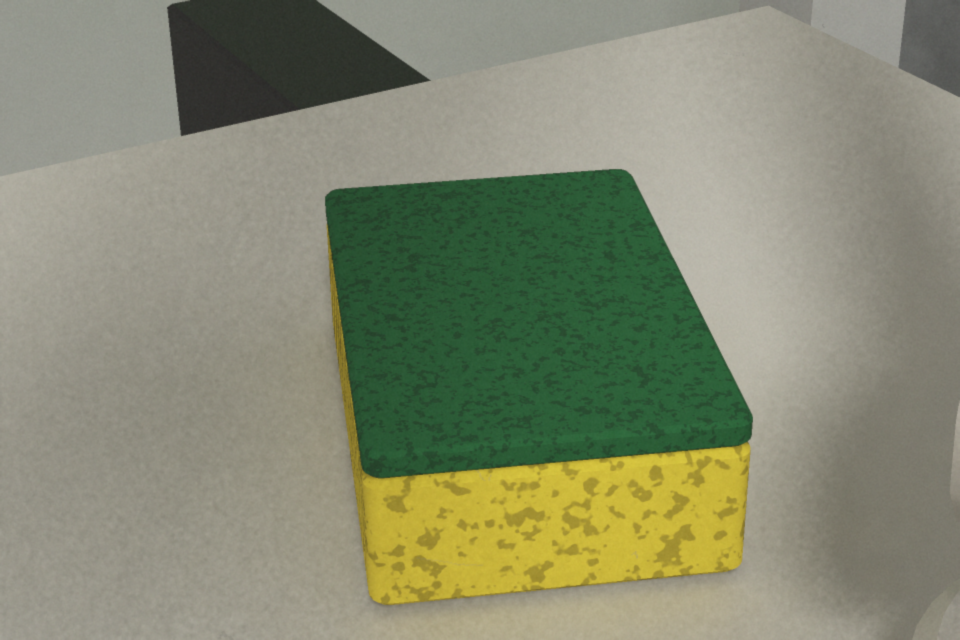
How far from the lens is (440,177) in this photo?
0.508 meters

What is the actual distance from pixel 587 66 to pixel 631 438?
10.84 inches

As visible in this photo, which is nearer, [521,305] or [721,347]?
[521,305]

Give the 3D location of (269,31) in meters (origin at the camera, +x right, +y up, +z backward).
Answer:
(-0.188, 0.258, -1.573)

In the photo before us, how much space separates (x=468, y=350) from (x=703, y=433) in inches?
2.06

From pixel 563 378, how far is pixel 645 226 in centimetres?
6.8

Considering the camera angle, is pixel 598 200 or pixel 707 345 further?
pixel 598 200

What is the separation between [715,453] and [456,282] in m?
0.075

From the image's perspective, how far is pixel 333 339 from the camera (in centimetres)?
42.9

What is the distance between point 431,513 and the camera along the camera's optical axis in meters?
0.329

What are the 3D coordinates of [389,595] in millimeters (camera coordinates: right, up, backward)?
(-17, -53, -337)

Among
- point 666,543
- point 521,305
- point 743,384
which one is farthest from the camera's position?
point 743,384

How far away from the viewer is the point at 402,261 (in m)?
0.385

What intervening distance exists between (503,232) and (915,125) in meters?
0.192

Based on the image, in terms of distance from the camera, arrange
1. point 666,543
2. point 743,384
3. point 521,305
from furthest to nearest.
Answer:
point 743,384 → point 521,305 → point 666,543

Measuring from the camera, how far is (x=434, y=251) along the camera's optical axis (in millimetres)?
389

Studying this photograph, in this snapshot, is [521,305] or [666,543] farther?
[521,305]

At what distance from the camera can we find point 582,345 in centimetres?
35.3

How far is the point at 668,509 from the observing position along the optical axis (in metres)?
0.336

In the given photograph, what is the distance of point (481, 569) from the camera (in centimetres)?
33.7

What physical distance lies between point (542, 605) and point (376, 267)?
0.284ft

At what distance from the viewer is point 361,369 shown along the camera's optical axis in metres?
0.346

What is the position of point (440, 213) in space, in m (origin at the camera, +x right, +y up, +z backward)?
(-0.009, 0.025, -0.406)
